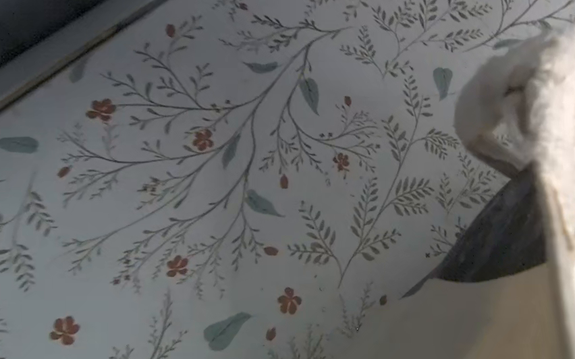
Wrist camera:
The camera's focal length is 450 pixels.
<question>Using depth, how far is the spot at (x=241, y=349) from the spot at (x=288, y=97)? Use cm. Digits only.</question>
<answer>18.3</answer>
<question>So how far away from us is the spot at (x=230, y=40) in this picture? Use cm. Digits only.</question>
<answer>39.6</answer>
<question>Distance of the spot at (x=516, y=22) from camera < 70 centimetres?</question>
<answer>Yes.</answer>
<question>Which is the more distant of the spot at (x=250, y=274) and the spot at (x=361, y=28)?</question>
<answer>spot at (x=361, y=28)</answer>
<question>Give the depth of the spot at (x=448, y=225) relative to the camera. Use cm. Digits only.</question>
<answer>35.1</answer>
